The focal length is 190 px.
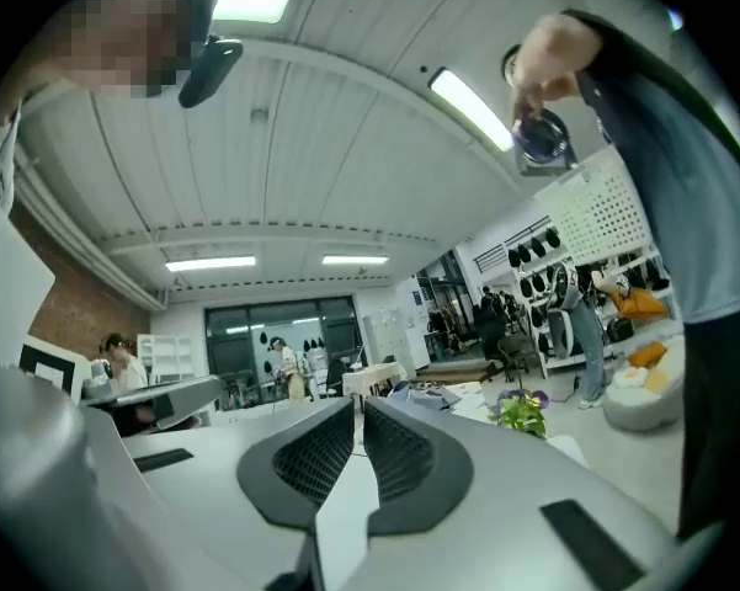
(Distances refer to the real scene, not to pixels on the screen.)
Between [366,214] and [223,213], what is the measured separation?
1.897 m

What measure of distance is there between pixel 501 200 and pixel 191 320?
6.390 meters

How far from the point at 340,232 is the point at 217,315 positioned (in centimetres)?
326.4

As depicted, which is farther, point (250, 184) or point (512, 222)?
point (512, 222)

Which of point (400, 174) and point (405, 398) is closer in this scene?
point (405, 398)

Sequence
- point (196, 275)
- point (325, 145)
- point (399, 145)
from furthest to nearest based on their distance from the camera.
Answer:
point (196, 275), point (399, 145), point (325, 145)

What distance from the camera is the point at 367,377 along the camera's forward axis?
2.513 meters

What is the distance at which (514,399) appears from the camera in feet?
0.865

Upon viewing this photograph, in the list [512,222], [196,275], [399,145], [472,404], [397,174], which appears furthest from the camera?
[512,222]

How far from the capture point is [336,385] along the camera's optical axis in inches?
116.42

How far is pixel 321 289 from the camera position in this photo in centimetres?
434.8

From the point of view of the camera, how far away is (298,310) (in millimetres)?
4239

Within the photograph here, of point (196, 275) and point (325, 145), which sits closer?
point (325, 145)

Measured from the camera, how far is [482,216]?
3272mm

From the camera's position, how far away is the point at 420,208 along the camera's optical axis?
274.9cm

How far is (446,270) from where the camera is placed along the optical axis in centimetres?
581.8

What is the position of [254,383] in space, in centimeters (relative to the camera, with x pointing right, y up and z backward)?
(-242.6, -183.6, -324.9)

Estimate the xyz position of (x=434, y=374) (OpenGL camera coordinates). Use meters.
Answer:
(1.432, -1.749, -3.796)

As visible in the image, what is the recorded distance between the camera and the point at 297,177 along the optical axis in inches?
67.72

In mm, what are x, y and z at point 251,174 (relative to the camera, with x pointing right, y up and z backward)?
(-1159, 1227, -1475)

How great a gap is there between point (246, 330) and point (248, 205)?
2.828m

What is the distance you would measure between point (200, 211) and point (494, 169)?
11.930 ft

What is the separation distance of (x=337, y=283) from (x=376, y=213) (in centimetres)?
232.6
